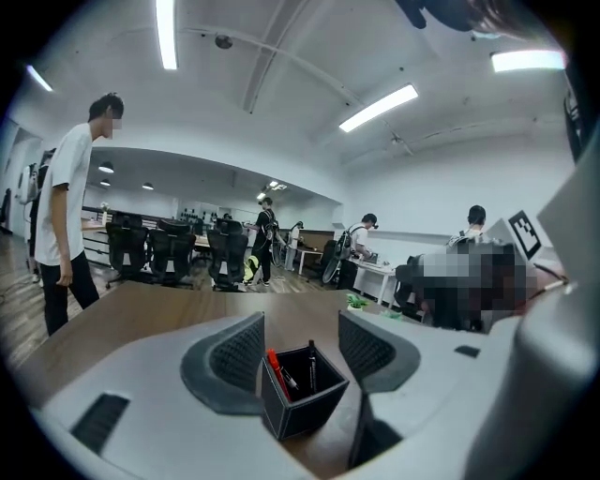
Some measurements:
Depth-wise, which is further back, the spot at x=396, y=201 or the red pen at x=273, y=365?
The spot at x=396, y=201, by depth.
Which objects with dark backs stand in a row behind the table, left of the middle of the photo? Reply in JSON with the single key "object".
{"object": "office chairs"}
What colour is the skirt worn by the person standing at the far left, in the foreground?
Not a skirt; black trousers.
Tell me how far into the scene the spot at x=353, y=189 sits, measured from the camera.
About 3.35 m.
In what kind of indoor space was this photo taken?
An office or workspace.
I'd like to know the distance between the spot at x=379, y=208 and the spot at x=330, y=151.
My estimate is 1.86 m.
